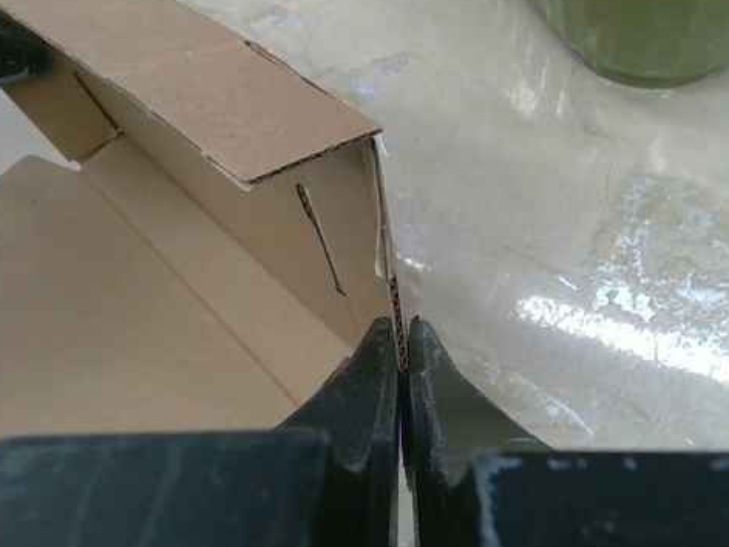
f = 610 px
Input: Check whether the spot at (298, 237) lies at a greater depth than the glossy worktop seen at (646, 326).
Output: No
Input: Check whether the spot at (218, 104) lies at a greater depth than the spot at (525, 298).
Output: No
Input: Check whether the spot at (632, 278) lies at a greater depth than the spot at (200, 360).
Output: Yes
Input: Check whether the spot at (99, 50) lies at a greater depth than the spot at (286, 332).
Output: No
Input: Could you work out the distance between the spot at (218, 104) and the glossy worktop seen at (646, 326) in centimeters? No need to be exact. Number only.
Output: 25
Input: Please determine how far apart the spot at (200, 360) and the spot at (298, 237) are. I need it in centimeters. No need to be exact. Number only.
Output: 9
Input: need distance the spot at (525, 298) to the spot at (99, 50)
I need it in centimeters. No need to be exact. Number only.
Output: 24
